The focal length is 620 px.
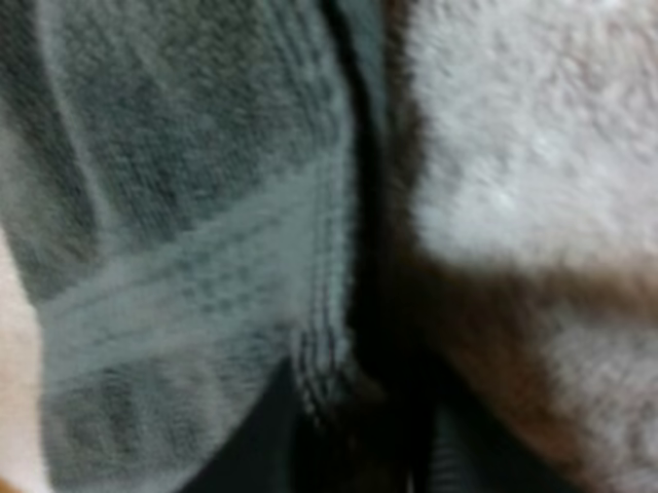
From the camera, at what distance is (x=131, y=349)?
16.9cm

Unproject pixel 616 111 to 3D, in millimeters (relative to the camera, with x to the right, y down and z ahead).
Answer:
(41, -21, 92)

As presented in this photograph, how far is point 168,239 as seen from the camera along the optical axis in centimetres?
15.0

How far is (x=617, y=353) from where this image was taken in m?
0.102

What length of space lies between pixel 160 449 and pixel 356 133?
4.20 inches

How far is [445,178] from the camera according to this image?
0.371ft

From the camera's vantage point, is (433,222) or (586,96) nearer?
(586,96)

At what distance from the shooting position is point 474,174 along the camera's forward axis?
10.9 cm

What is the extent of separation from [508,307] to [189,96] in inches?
3.06

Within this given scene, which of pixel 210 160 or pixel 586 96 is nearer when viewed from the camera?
pixel 586 96

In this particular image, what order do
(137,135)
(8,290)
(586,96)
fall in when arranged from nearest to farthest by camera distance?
(586,96) → (137,135) → (8,290)

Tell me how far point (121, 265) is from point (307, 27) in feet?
0.275

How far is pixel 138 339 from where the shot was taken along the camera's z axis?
16.6 cm

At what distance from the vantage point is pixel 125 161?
0.487ft

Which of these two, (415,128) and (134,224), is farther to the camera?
(134,224)

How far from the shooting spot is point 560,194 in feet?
0.332

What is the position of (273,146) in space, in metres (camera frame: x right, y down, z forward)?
(-0.012, -0.022, 0.124)

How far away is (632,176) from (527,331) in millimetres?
33

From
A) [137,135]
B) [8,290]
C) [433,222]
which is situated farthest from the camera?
[8,290]

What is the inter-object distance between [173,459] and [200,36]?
10.7 cm

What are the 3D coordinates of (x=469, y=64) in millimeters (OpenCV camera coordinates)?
(22, -32, 105)

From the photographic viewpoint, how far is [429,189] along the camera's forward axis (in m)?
0.116

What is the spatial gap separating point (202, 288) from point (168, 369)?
0.029 m
